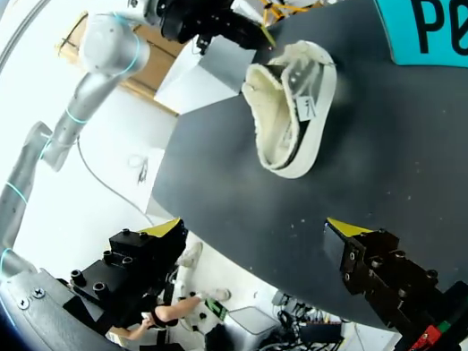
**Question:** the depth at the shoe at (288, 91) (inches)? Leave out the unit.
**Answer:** 9.0

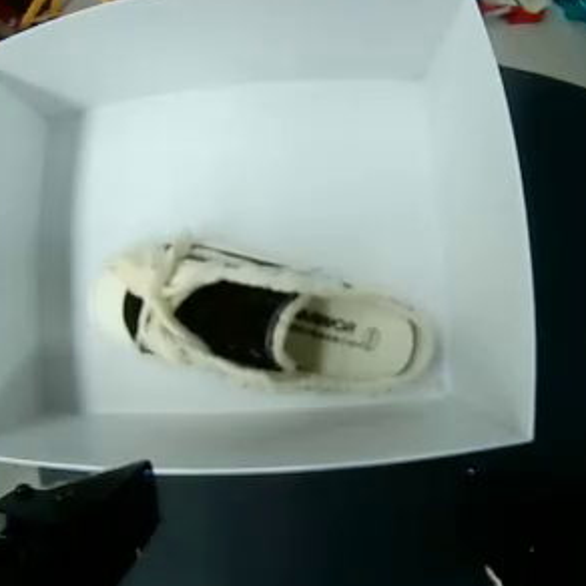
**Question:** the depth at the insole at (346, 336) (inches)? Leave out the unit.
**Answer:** 12.5

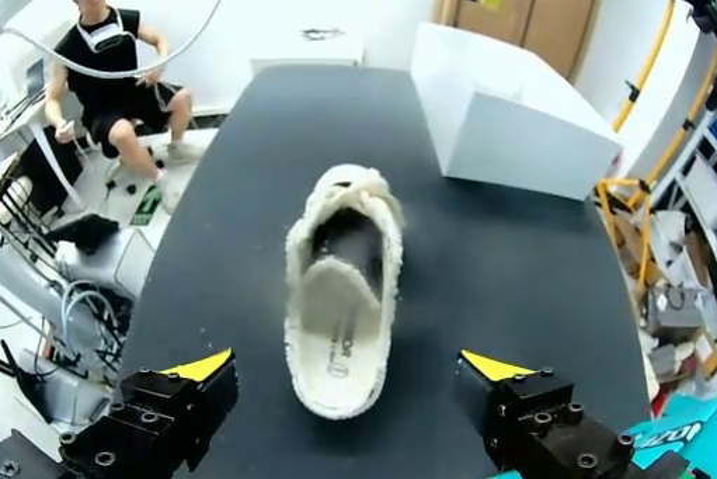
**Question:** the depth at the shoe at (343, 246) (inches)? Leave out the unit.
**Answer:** 9.5

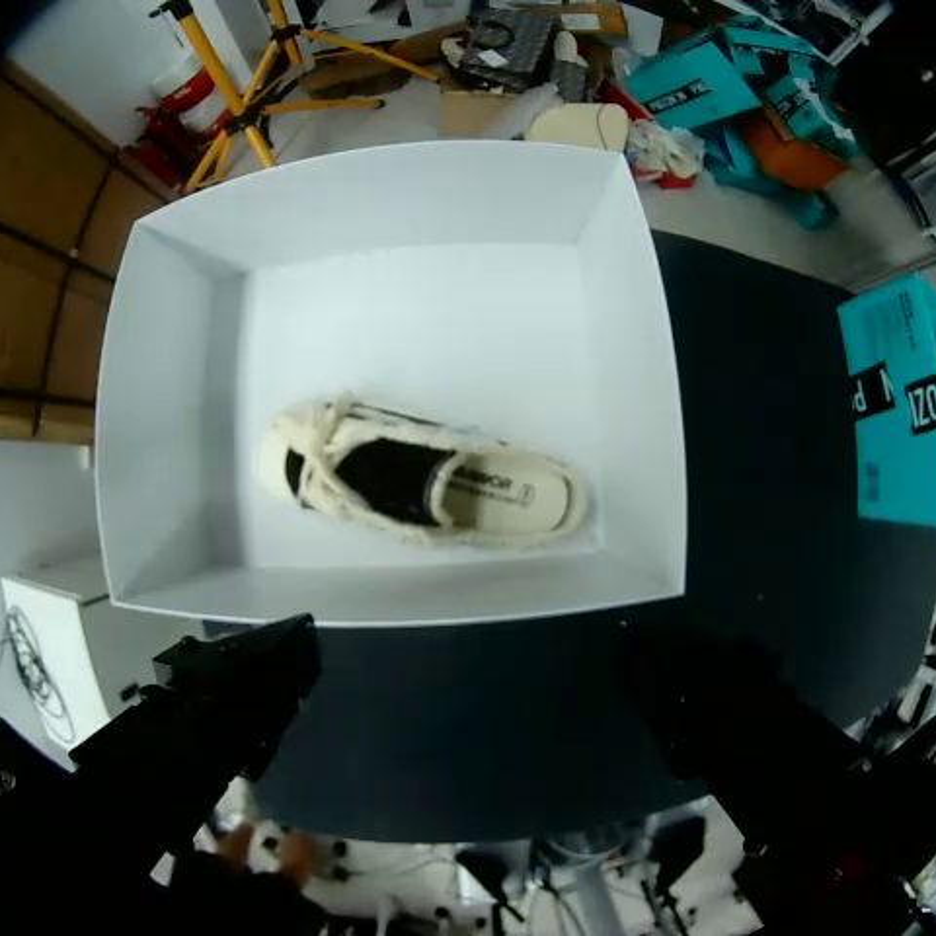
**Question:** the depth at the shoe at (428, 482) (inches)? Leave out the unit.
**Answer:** 10.4

